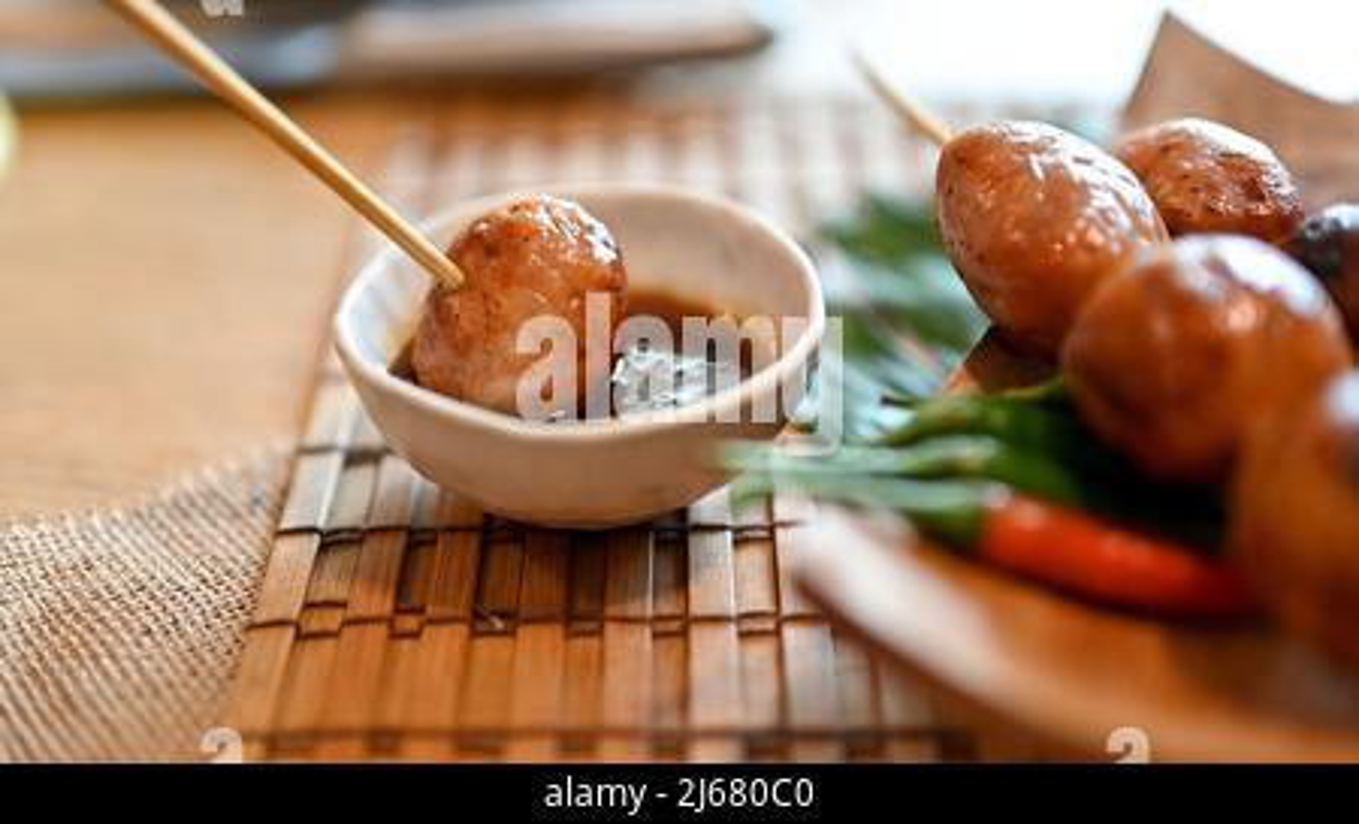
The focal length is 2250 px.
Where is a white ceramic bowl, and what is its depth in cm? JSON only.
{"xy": [596, 445], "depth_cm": 37.7}
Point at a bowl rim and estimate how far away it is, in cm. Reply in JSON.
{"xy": [611, 424], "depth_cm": 38.0}
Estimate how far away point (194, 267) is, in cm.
53.2
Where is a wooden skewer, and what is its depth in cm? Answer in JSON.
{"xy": [901, 101], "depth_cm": 45.1}
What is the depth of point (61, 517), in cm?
43.5
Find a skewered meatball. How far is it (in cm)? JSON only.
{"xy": [1037, 224], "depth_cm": 39.1}
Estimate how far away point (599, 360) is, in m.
0.403
